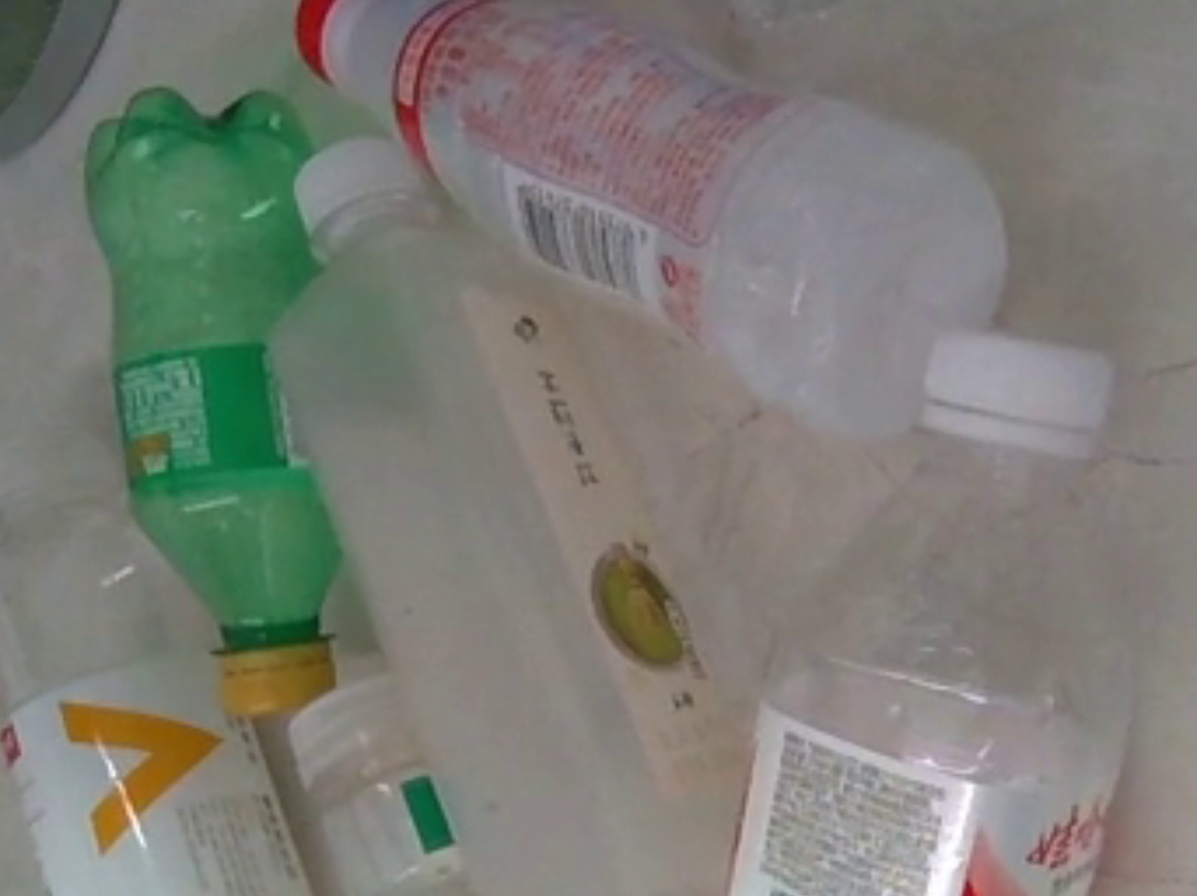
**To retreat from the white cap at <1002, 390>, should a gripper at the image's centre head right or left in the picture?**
left

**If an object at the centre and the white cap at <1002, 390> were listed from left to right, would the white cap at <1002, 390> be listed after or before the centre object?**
after

